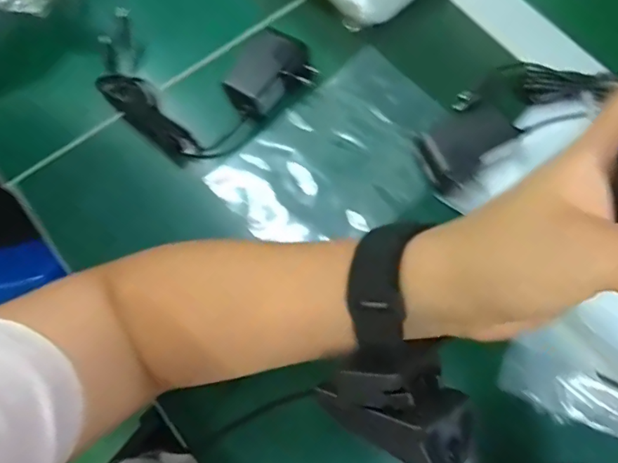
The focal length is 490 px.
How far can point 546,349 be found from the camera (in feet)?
1.040

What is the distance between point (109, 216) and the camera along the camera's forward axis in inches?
17.93

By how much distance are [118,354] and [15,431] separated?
7.4 cm

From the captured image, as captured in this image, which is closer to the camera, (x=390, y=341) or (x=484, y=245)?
(x=484, y=245)

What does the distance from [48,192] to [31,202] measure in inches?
0.59

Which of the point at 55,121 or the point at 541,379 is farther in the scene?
the point at 55,121

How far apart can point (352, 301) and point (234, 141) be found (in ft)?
0.812

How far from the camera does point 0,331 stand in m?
0.222

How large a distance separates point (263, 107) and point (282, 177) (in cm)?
6.1

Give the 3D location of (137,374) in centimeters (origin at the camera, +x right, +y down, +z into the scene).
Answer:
(-9.3, 8.1, 27.9)

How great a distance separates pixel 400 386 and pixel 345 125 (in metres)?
0.274

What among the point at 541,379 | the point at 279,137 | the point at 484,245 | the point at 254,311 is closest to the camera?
the point at 484,245

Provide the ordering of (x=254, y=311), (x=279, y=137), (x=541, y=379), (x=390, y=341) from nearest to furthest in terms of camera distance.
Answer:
(x=390, y=341)
(x=254, y=311)
(x=541, y=379)
(x=279, y=137)

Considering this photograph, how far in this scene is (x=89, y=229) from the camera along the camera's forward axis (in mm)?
454

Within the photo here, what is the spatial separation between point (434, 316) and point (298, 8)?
37.5cm

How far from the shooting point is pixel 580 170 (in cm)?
16.1

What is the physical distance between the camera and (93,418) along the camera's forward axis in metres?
0.269

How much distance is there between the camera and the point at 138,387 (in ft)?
0.924

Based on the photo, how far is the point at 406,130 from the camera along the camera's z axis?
0.398m

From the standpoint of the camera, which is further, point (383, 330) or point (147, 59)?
point (147, 59)

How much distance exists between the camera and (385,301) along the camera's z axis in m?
0.193

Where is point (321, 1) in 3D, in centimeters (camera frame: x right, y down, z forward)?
(1.6, -21.6, 46.9)

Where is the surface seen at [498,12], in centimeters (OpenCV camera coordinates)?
(18.8, -21.4, 47.0)
